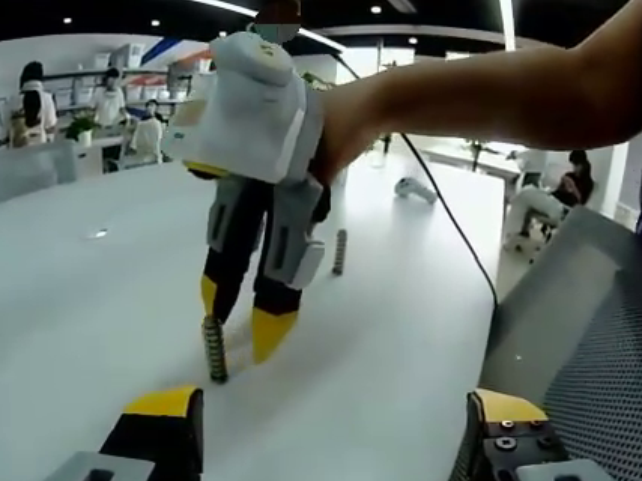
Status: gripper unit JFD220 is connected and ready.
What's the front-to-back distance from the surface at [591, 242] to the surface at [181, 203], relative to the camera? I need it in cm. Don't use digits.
Forty-three centimetres
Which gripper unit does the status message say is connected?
Unit JFD220
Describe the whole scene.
A person's arm reaches over a long white table, holding a white and grey gripper with yellow-tipped black fingers next to a small metal spring. Another spring stands farther back on the table, and a black cable runs along the right side. Several people and shelves are visible in the bright room behind.
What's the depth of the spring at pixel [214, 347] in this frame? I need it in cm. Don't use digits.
Twenty-two centimetres
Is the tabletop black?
No, the tabletop is white.
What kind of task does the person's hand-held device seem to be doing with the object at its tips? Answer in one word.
Grasping
